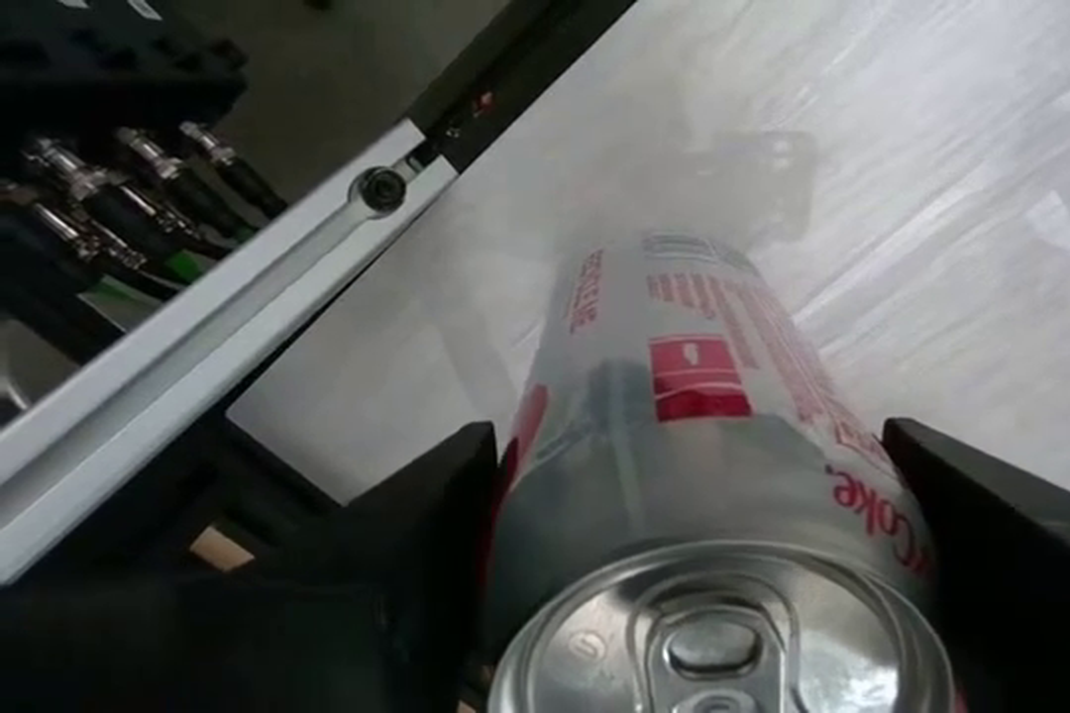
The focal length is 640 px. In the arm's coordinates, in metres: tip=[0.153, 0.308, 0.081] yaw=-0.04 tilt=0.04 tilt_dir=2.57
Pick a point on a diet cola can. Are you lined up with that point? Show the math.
Diet cola can: at (716, 456)
Going straight down, the gripper lands at: (690, 467)
Gap right in the picture ≈ 0.001 m
Gap up in the picture ≈ 0.017 m
Picture right, in the arm's axes = (cos(yaw), sin(yaw)) = (cos(-0.04), sin(-0.04)) = (0.999, -0.040)
Picture up, in the arm's axes = (-sin(yaw), cos(yaw)) = (0.040, 0.999)
Move = gap right * picture right + gap up * picture up = 0.001 * (0.999, -0.040) + 0.017 * (0.040, 0.999) = (0.002, 0.017) m
New position = tip + move = (0.153, 0.308) + (0.002, 0.017) = (0.155, 0.325) m
Length of the move = sqrt(0.002^2 + 0.017^2) = 0.017 m
Lined up (within 0.02 m)? 0.017 < 0.02, so yes
